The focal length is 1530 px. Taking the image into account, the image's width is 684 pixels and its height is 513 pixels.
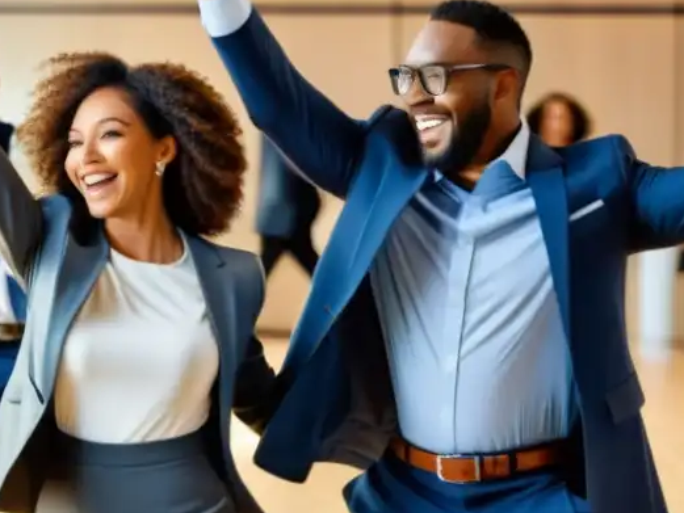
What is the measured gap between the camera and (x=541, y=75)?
1072 centimetres

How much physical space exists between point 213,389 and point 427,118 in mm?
588

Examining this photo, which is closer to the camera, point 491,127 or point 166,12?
point 491,127

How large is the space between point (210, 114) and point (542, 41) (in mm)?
8150

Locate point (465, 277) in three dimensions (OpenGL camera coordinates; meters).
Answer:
(0.20, -0.03, -2.51)

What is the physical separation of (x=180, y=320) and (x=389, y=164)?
1.46 feet

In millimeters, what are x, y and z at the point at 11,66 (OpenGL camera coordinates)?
(-2360, 1358, -10848)

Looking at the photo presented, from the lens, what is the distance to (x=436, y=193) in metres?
2.59

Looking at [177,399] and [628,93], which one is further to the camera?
[628,93]

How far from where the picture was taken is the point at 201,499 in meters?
2.57

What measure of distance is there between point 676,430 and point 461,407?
560cm

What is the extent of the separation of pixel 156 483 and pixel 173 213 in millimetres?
548

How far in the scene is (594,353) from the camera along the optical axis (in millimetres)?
2458

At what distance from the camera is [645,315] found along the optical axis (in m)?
10.8

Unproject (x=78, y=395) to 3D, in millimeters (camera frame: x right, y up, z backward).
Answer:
(-442, -233, -2562)

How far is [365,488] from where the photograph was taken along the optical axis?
2671mm

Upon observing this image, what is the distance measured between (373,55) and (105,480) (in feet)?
27.7

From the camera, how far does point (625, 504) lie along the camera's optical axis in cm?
250

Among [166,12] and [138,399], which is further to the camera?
[166,12]

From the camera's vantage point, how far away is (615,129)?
10.8 meters

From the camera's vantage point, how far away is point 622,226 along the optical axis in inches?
99.4
